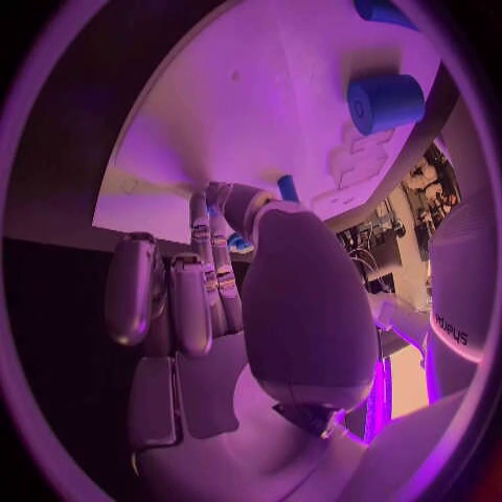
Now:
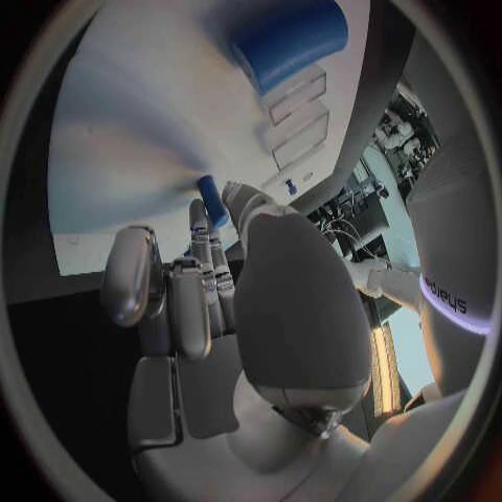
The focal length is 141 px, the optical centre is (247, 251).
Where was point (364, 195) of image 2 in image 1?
[382, 229]
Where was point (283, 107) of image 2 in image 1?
[362, 142]
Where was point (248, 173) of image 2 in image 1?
[311, 183]
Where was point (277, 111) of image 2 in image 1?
[357, 144]
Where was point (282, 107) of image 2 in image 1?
[361, 142]
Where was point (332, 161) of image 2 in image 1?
[369, 192]
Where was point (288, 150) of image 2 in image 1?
[350, 175]
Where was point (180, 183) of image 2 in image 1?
[262, 172]
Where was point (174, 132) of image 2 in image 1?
[285, 125]
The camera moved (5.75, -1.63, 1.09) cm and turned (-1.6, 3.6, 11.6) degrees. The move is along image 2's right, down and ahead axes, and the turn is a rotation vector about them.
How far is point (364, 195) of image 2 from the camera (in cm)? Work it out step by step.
Same point in image 1: (382, 229)
Lens distortion: too large to triangulate
Depth by eye ≈ 119.8 cm
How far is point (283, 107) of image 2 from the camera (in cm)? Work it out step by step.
Same point in image 1: (362, 142)
Lens distortion: too large to triangulate
Depth by eye ≈ 8.9 cm
